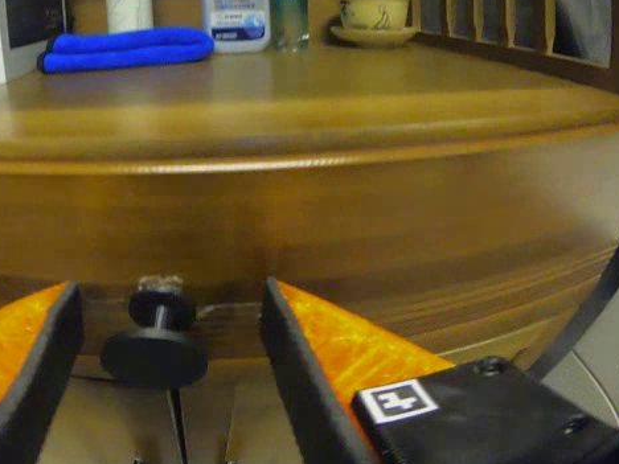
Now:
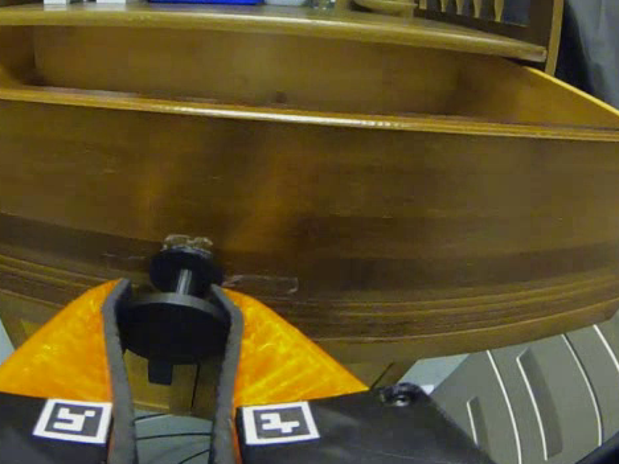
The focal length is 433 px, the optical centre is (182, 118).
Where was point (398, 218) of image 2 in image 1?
moved
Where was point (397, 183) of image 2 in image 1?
moved
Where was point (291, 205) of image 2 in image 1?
moved
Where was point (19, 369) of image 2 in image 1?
on the gripper
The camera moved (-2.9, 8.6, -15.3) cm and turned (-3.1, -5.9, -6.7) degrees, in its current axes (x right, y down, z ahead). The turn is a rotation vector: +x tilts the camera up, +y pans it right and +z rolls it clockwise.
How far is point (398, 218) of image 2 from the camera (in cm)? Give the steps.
In image 1: it moved, so can't triangulate
Depth by eye ≈ 14.0 cm
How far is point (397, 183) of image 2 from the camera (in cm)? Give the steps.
In image 1: it moved, so can't triangulate
Depth by eye ≈ 13.5 cm
